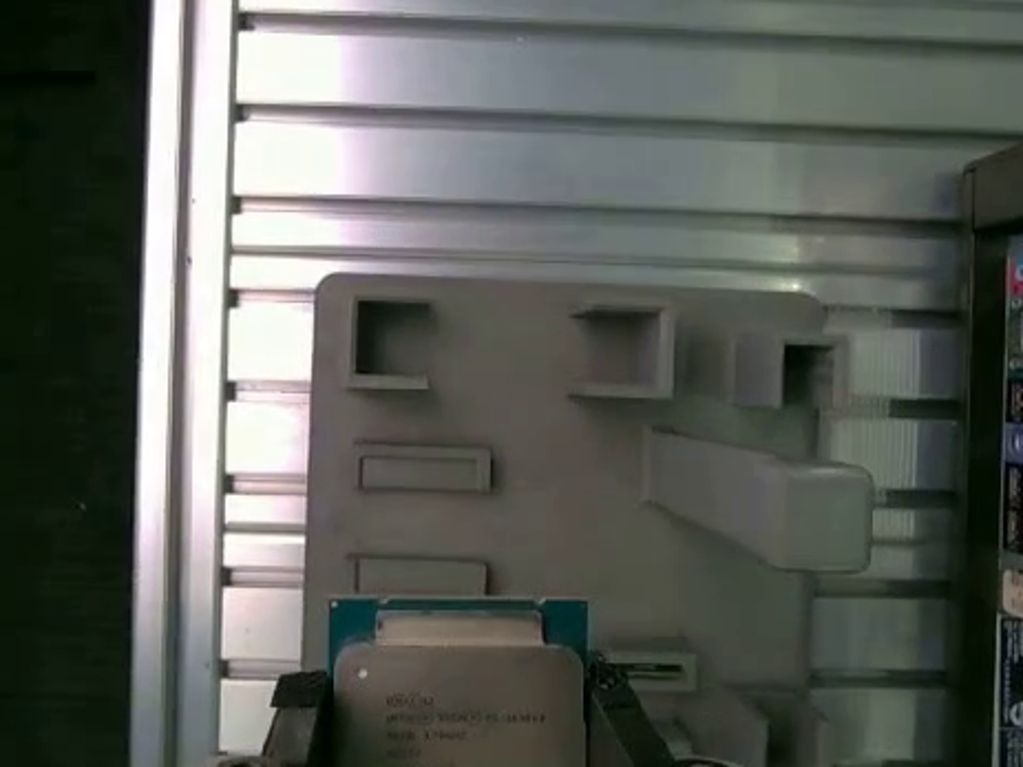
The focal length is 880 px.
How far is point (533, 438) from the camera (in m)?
0.373
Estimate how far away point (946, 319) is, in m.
0.384
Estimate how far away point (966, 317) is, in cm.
36.9
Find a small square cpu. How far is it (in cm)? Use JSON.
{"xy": [460, 695], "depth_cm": 14.7}
